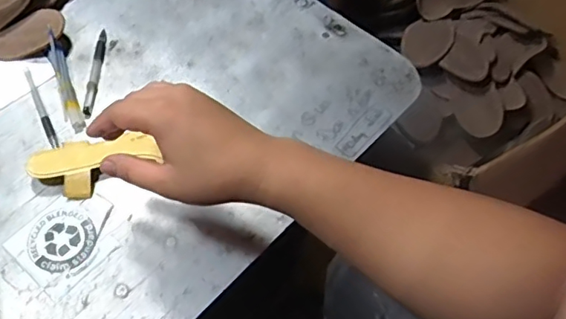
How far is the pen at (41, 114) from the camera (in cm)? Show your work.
Edges: (24, 70), (56, 148)
Real size across the line of sight ≈ 9.9 cm
Size in the image = √((56 − 24)² + (148 − 70)²) = 84 px
Focal length ≈ 540 px
Distance = focal length × real size / size in the image = 540 × 9.9 / 84 = 63.6 cm
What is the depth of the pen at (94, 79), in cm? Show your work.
Edges: (104, 29), (86, 118)
Real size across the line of sight ≈ 11.4 cm
Size in the image = √((104 − 86)² + (118 − 29)²) = 91 px
Distance = focal length × real size / size in the image = 540 × 11.4 / 91 = 67.6 cm
